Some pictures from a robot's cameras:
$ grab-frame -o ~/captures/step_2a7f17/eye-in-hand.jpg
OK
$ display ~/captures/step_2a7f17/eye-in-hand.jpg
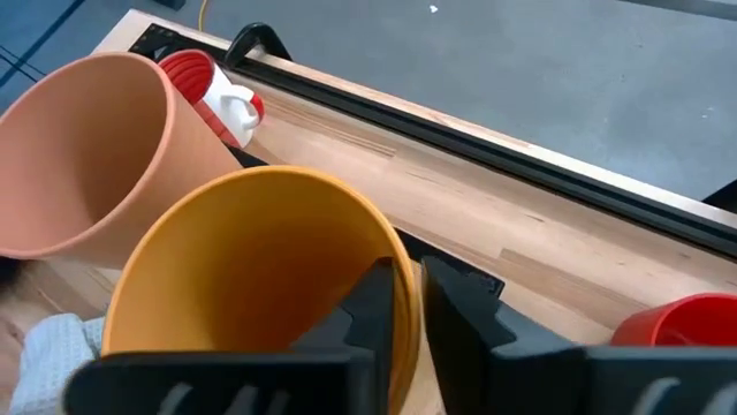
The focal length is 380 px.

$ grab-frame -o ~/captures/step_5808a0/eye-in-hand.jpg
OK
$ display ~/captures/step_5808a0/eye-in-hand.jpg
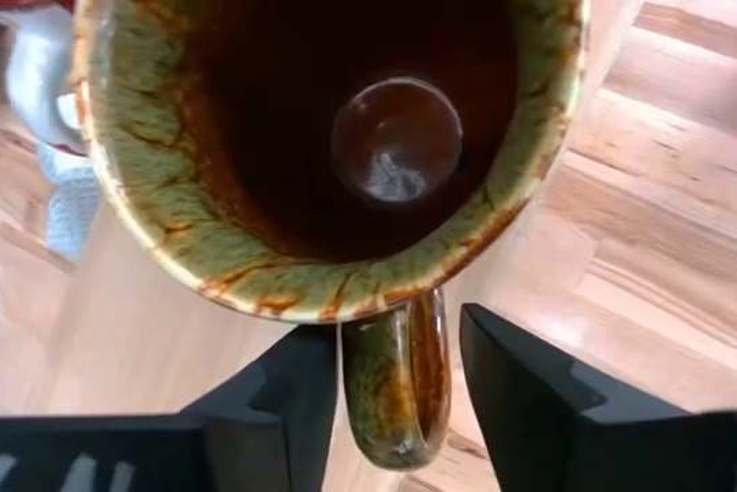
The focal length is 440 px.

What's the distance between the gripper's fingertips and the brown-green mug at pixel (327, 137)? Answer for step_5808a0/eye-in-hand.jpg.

~6.7 cm

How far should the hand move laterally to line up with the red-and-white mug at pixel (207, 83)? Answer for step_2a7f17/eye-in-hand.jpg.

Left: 19.7 cm

